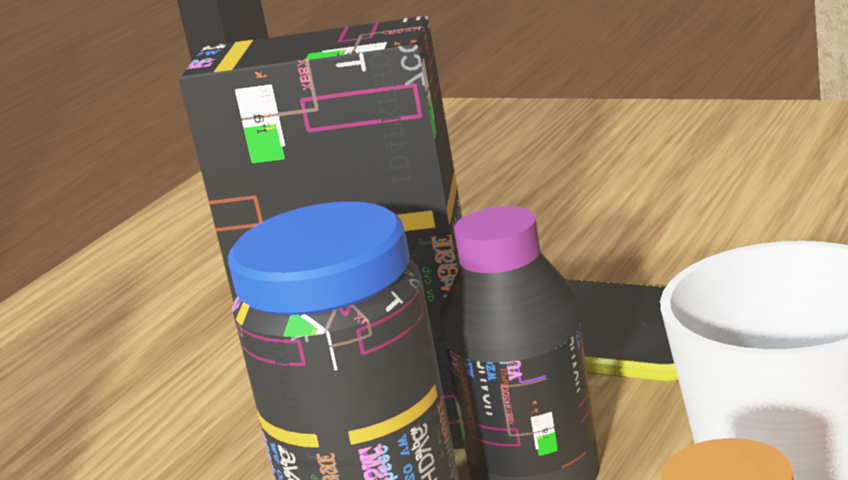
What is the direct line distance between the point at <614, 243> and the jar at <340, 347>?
32.4 cm
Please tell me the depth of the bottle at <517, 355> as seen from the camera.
51.6 cm
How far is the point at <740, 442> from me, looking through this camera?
34.2 cm
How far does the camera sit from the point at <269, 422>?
47.6 cm
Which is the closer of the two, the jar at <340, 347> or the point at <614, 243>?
The jar at <340, 347>
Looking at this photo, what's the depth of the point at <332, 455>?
46.7 cm
